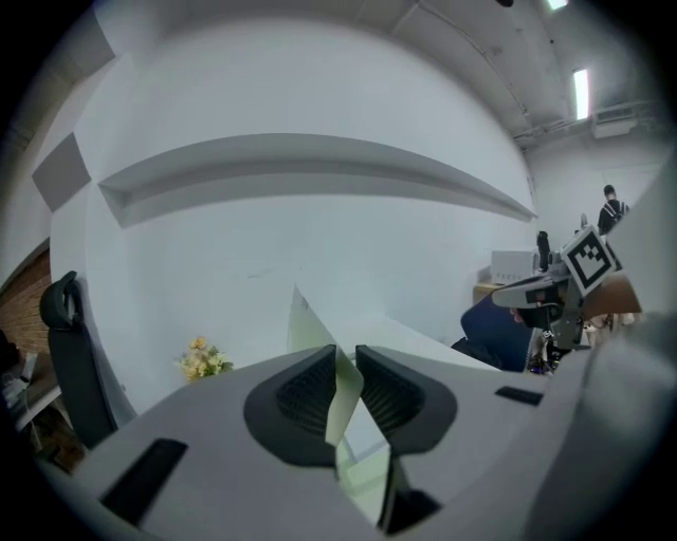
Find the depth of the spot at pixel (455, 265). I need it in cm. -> 91.5 centimetres
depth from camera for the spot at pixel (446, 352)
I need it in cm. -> 39.3 centimetres
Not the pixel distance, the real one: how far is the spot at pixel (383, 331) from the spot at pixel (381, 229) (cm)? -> 43.5 centimetres
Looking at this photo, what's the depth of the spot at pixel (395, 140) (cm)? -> 51.4 centimetres
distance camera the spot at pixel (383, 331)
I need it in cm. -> 58.7 centimetres
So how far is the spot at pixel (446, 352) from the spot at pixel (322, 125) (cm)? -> 81.7 centimetres
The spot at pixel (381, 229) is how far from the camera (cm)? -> 69.6 centimetres
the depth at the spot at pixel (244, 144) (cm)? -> 38.2 centimetres
